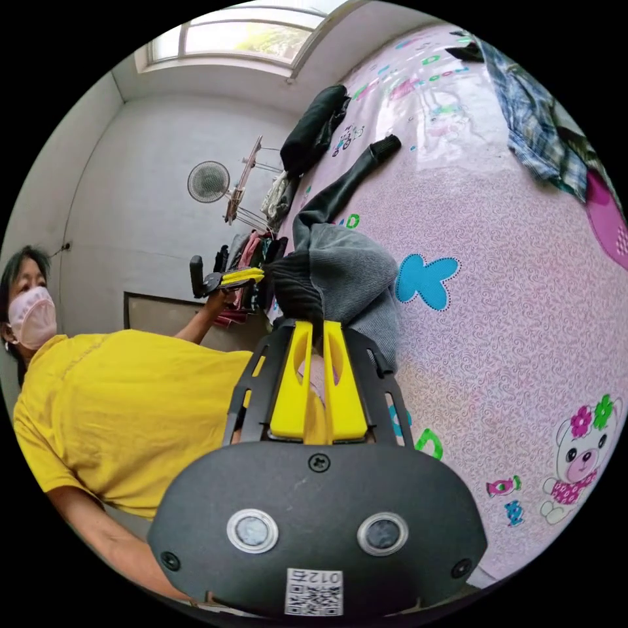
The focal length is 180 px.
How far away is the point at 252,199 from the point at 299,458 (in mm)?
2257

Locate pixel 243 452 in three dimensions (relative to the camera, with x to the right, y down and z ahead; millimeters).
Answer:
(-22, 40, 44)

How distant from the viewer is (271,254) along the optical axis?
1.01 meters

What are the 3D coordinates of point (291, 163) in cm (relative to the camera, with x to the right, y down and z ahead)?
(-14.7, -96.0, 88.3)

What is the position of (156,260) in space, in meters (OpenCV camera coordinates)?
(-1.717, -0.638, 1.468)

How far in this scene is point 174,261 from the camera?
1573 mm

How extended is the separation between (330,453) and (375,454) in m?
0.01

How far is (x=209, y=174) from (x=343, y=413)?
1419 mm

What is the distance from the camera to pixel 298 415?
0.203ft

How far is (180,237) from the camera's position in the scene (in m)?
1.52

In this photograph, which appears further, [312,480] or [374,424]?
[374,424]

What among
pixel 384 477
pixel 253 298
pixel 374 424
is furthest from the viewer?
pixel 253 298

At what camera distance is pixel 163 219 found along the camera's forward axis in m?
1.37

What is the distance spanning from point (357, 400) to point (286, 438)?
31 millimetres

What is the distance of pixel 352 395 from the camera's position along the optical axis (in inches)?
2.75

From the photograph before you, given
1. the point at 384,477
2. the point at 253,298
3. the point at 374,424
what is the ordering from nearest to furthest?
the point at 384,477
the point at 374,424
the point at 253,298

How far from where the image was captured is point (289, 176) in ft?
3.43

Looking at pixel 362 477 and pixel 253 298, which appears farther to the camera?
pixel 253 298

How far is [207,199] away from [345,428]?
4.690 feet

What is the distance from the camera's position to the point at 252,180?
5.331 ft

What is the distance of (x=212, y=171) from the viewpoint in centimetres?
84.6
